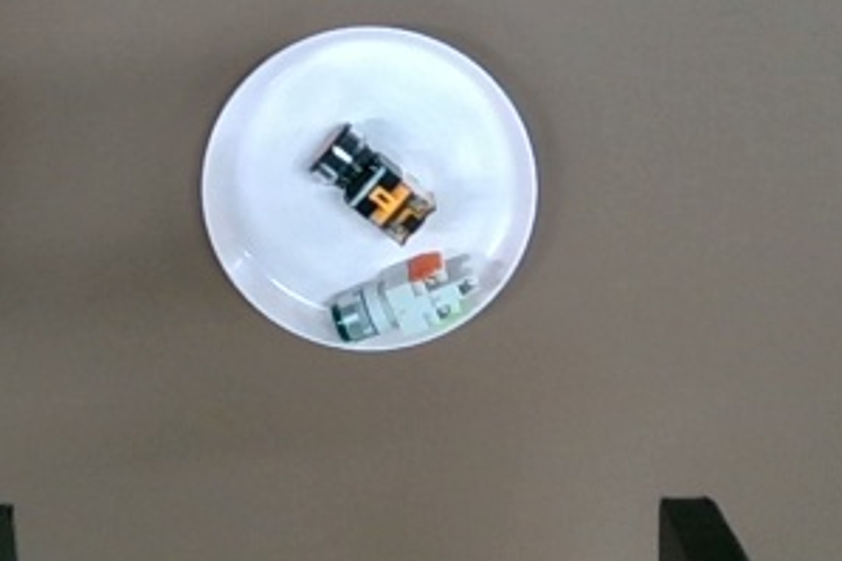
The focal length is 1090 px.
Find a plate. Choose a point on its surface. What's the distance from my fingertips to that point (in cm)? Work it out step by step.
Where the fingertips would meet: at (337, 522), depth ≈ 16.4 cm
Plate: at (294, 246), depth ≈ 61.9 cm
Ahead = object depth − fingertip depth = 61.9 − 16.4 = 45.5 cm
Right of the fingertips ≈ -5.4 cm
Down from the fingertips ≈ 0.9 cm
Distance = √(ahead² + right² + down²) = √(45.5² + (-5.4)² + 0.9²) = 45.8 cm
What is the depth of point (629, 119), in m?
0.612
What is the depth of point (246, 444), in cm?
64.8
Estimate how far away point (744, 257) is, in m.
0.628
